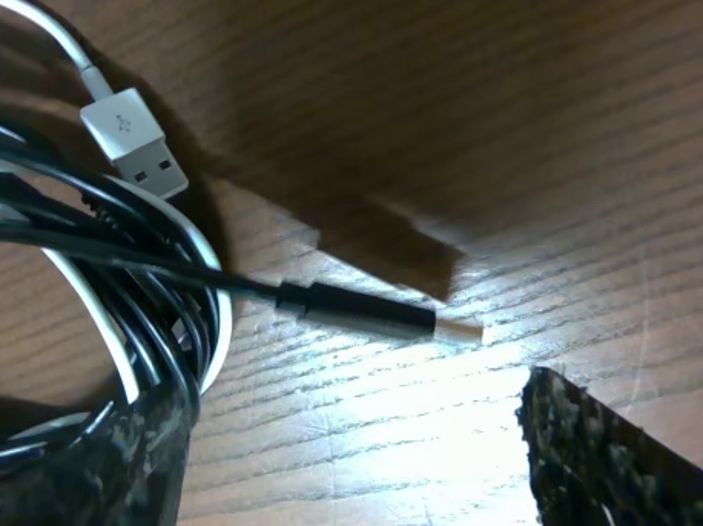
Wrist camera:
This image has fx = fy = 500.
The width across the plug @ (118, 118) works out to 1.4 cm.
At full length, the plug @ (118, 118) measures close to 2.6 cm.
